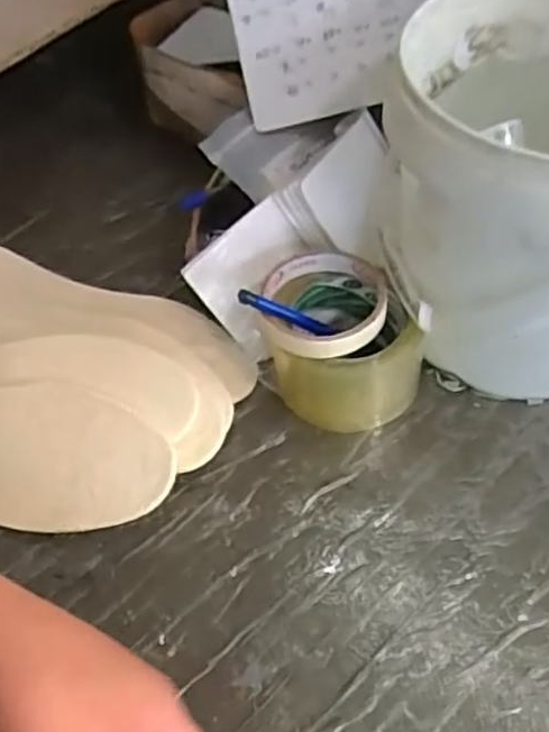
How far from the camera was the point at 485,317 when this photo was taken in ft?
1.486

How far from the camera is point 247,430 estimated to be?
50.6 centimetres

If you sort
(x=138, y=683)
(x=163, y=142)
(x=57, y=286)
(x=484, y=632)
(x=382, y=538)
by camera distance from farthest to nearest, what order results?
(x=163, y=142), (x=57, y=286), (x=382, y=538), (x=484, y=632), (x=138, y=683)

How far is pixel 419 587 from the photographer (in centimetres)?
41.3

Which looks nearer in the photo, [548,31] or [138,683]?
[138,683]

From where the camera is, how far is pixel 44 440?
47.1cm

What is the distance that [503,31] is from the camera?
19.65 inches

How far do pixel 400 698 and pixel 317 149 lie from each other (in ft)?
1.318

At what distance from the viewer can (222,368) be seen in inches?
20.96

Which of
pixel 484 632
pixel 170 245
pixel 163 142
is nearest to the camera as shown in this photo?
pixel 484 632

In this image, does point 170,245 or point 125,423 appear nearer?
point 125,423

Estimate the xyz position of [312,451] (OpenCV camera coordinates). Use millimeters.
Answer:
(27, 60, 487)

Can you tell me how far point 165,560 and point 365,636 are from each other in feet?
0.446

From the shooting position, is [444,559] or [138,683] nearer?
[138,683]

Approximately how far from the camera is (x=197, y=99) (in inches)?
26.03

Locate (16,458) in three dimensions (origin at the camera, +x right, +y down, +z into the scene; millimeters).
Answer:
(-168, 62, 471)

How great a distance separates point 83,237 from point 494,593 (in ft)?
1.513

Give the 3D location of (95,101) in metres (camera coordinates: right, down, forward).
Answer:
(-0.177, -0.260, 0.779)

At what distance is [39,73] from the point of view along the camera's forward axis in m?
0.788

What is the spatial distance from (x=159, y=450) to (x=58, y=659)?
7.00 inches

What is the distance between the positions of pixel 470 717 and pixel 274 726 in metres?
0.110

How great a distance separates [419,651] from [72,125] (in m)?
0.638

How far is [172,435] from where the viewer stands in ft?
1.523
